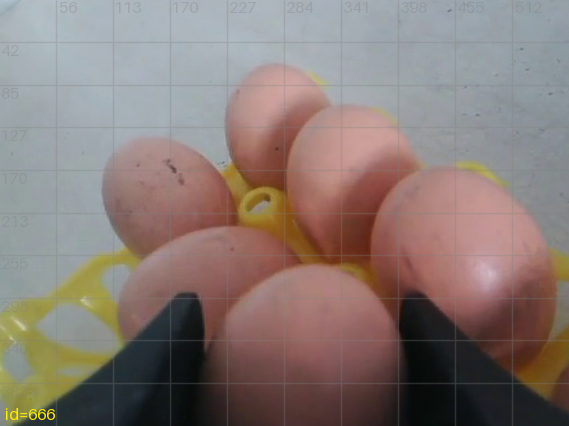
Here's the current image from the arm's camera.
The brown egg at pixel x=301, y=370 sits 33 mm from the gripper's fingertips.
